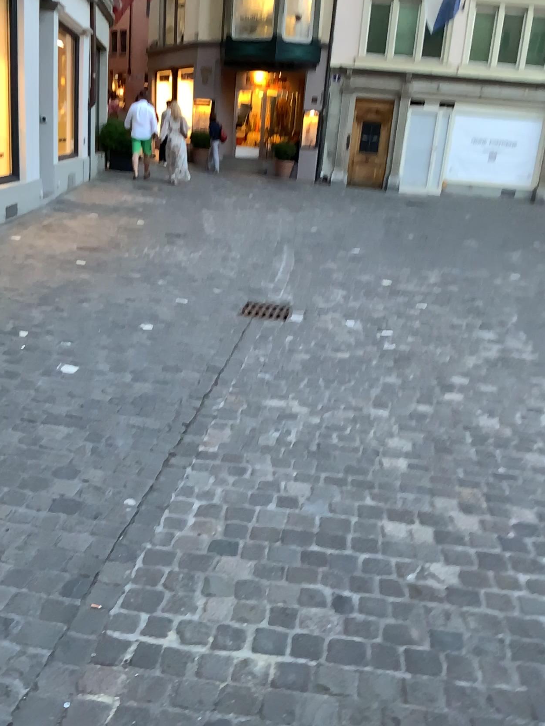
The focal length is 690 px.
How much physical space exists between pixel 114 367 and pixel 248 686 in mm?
2306

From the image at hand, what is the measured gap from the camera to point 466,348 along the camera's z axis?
13.7 ft

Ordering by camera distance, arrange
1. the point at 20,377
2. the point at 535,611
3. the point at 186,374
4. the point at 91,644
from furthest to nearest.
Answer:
the point at 186,374, the point at 20,377, the point at 535,611, the point at 91,644

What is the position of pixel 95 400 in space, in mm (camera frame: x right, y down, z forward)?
(-846, 176, 3306)

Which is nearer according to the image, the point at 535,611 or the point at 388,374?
the point at 535,611

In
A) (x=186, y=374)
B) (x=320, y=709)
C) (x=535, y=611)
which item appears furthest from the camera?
(x=186, y=374)

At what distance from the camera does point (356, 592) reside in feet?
6.89

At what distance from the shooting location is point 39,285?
186 inches

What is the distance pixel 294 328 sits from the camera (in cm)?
463

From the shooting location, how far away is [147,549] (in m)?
2.24

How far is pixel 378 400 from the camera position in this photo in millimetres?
3547

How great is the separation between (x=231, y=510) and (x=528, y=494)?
3.67 feet

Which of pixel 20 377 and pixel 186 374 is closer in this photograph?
pixel 20 377

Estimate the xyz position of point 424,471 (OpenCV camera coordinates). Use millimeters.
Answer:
(612, 438, 2832)

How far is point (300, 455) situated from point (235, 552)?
0.76 metres

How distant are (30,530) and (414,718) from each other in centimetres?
130

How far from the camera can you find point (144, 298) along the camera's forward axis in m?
4.74

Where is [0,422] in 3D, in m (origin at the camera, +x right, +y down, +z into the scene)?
(-1.15, 0.25, 2.94)

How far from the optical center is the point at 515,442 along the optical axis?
303 centimetres

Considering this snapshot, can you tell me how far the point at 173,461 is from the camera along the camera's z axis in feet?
9.27

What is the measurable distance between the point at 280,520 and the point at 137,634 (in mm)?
730

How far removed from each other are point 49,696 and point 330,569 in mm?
906
